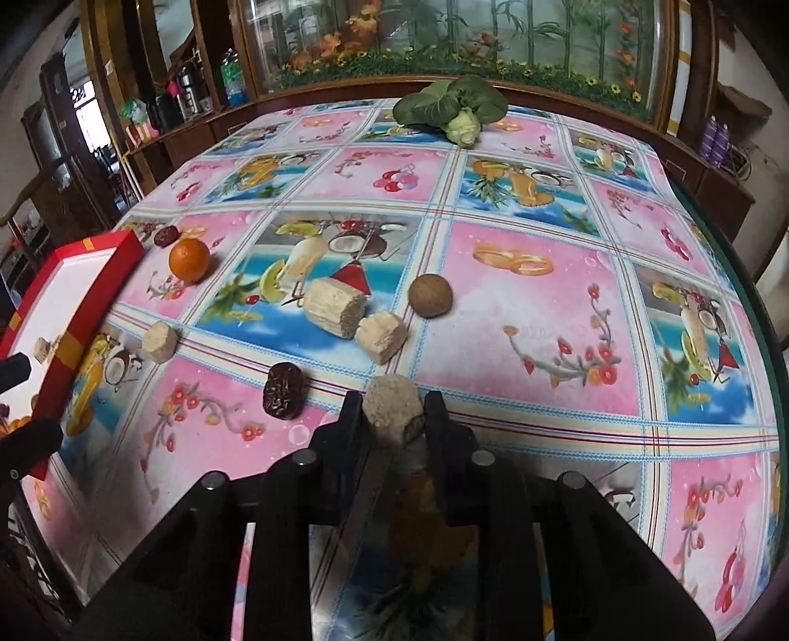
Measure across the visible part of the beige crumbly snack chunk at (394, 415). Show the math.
Physical size ~ 2.9 cm
Opposite edges: (387, 374), (399, 445)
Size in pixels = sqrt((399 - 387)**2 + (445 - 374)**2) = 72 px
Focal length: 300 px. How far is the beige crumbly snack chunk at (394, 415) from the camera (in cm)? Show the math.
Distance = focal length * physical size / size in pixels = 300 * 2.9 / 72 = 12.1 cm
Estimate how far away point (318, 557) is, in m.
0.092
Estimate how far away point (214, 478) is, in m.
0.065
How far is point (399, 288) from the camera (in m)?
0.174
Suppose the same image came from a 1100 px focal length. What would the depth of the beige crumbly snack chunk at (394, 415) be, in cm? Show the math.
Distance = focal length * physical size / size in pixels = 1100 * 2.9 / 72 = 44.3 cm
